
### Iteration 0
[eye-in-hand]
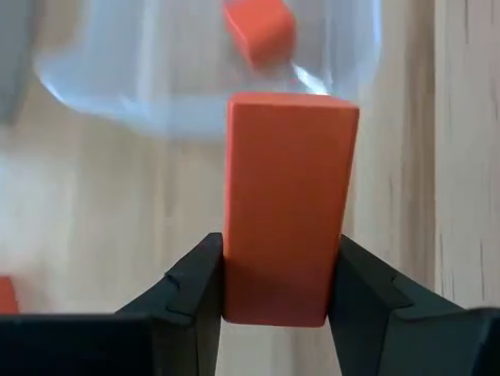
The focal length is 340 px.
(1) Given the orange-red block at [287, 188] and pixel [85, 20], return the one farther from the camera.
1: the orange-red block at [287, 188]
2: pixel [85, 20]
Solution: 2
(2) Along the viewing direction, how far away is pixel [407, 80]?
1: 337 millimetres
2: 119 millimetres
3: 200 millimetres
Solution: 3
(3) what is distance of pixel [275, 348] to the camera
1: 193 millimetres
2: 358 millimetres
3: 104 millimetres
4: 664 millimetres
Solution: 1

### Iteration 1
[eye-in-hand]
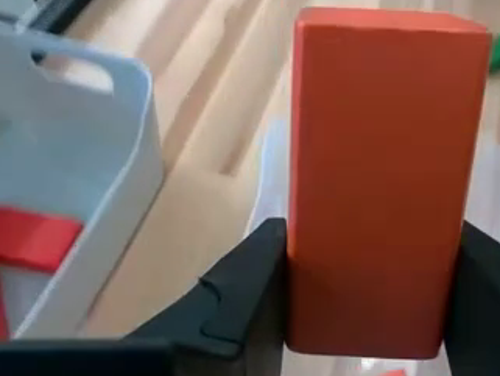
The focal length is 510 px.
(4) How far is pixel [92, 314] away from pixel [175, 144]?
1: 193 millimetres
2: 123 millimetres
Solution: 2
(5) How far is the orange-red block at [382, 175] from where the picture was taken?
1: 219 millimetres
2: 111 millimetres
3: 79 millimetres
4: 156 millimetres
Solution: 3
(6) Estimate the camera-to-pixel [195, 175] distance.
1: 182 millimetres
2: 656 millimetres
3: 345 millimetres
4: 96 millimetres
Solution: 3
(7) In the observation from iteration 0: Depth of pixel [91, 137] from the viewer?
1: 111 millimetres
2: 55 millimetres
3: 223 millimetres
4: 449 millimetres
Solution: 3
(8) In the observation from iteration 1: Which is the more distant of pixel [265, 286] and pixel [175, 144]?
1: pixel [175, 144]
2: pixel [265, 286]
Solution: 1
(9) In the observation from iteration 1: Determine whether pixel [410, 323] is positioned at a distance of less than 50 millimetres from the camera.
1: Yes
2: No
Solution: 2
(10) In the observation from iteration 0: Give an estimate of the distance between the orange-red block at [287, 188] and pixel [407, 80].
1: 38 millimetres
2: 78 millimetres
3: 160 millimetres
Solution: 3
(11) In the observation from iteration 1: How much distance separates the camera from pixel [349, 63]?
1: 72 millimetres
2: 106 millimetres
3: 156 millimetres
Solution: 1
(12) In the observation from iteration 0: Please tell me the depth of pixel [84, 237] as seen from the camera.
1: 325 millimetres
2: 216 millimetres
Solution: 2
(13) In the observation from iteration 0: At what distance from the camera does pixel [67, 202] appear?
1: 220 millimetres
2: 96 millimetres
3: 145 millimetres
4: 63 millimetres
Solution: 1
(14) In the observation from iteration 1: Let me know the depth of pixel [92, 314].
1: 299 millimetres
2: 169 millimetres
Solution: 1
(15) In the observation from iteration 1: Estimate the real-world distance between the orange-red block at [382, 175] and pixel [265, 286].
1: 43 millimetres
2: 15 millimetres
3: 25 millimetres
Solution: 3
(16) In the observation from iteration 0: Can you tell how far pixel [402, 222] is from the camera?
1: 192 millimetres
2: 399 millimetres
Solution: 1
